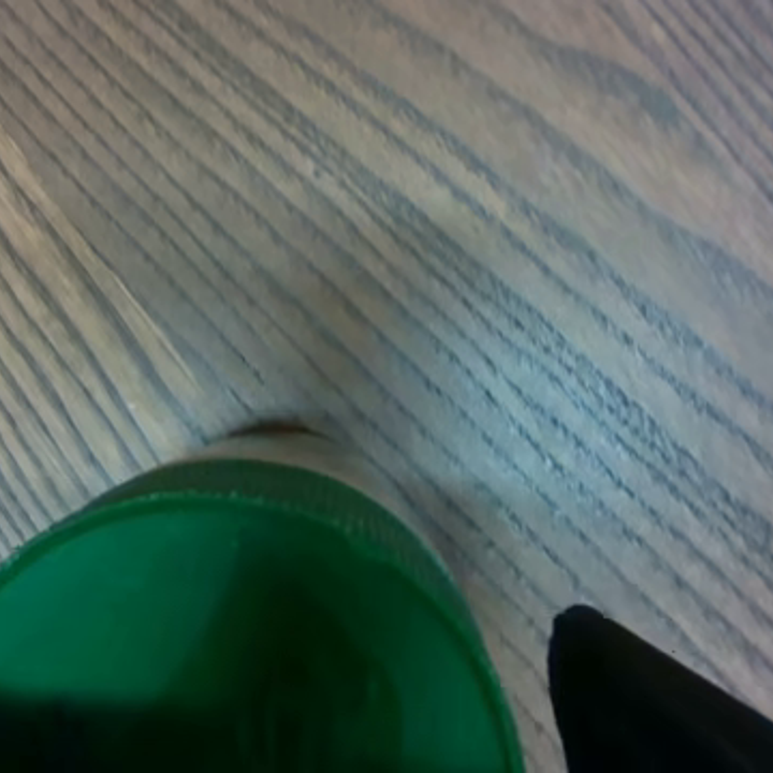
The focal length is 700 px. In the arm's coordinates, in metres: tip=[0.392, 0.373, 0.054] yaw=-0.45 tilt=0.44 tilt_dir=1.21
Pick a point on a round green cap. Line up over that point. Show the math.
Round green cap: pixel (220, 632)
Spot straight below the gripper: (286, 638)
Error right in the image ~ -0.006 m
Error up in the image ~ 0.009 m
Image right, in the arm's axes = (cos(yaw), sin(yaw)) = (cos(-0.45), sin(-0.45)) = (0.900, -0.435)
Image up, in the arm's axes = (-sin(yaw), cos(yaw)) = (0.435, 0.900)
Move = error right * image right + error up * image up = -0.006 * (0.900, -0.435) + 0.009 * (0.435, 0.900) = (-0.001, 0.011) m
Target = tip + move = (0.392, 0.373) + (-0.001, 0.011) = (0.391, 0.384) m
Length of the move = sqrt((-0.001)**2 + 0.011**2) = 0.011 m
Already lined up (within 0.02 m)? 0.011 < 0.02, so yes
